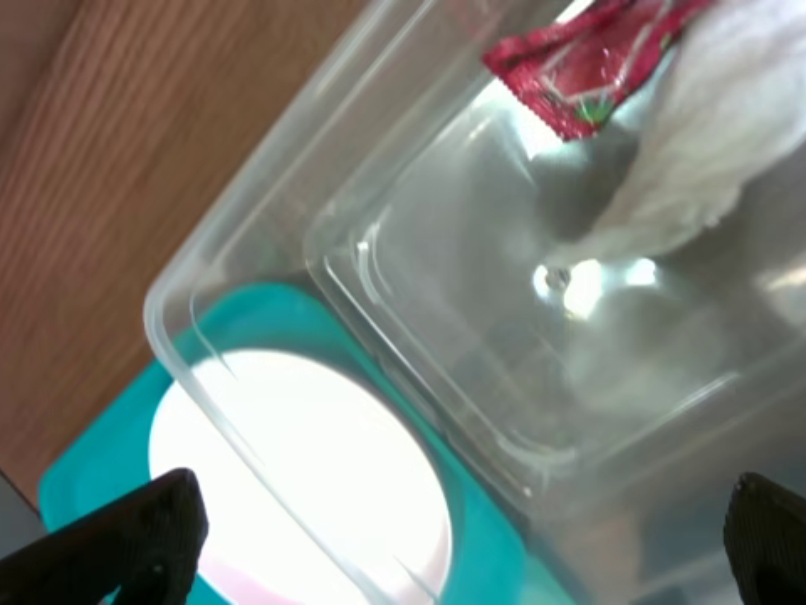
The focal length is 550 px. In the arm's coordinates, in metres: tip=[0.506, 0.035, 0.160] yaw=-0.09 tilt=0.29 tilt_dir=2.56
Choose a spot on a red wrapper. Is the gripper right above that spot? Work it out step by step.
Red wrapper: at (573, 68)
Spot straight below the gripper: (555, 276)
Offset right in the picture ~ 0.005 m
Offset up in the picture ~ 0.084 m
Picture right, in the arm's axes = (cos(yaw), sin(yaw)) = (cos(-0.09), sin(-0.09)) = (0.996, -0.090)
Picture up, in the arm's axes = (-sin(yaw), cos(yaw)) = (0.090, 0.996)
Move = offset right * picture right + offset up * picture up = 0.005 * (0.996, -0.090) + 0.084 * (0.090, 0.996) = (0.013, 0.083) m
New position = tip + move = (0.506, 0.035) + (0.013, 0.083) = (0.519, 0.118) m
Distance to move = sqrt(0.013**2 + 0.083**2) = 0.084 m
Lined up (within 0.02 m)? 0.084 >= 0.02, so no
